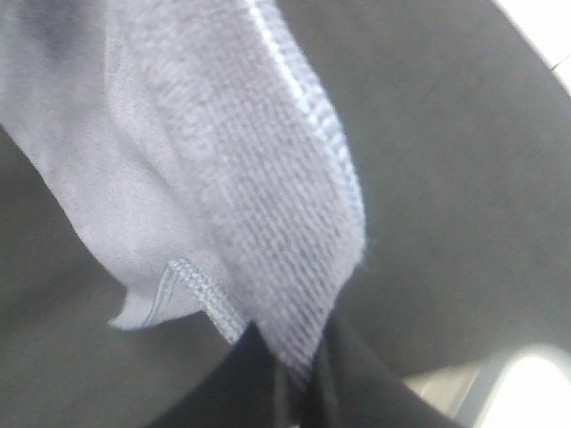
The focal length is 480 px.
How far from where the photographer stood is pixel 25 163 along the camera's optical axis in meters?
0.397

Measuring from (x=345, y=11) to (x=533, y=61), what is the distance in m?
0.283

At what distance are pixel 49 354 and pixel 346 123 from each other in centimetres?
36.5

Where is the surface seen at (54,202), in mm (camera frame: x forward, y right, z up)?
(396, -188, 10)

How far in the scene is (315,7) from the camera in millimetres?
583

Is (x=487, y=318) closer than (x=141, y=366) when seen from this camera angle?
No

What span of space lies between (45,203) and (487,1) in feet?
2.088

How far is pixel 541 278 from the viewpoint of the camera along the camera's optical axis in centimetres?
56.4

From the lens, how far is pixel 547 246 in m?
0.582

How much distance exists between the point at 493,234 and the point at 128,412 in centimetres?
42.9

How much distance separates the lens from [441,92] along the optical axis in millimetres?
611

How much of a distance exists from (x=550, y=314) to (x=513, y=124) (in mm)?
244

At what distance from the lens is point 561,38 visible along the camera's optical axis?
2.088 ft

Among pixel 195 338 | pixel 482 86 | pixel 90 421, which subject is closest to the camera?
pixel 90 421

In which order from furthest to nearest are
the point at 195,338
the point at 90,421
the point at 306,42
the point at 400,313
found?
1. the point at 306,42
2. the point at 400,313
3. the point at 195,338
4. the point at 90,421

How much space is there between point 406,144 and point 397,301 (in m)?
0.189

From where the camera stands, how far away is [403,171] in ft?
1.805

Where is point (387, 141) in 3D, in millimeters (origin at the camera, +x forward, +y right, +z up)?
(556, 119, 85)

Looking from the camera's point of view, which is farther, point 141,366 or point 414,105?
point 414,105

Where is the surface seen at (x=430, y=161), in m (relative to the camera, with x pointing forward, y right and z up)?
(0.569, 0.173, 0.062)

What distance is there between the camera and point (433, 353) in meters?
0.486

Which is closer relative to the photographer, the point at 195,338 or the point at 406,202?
the point at 195,338

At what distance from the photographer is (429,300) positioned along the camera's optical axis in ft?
1.660
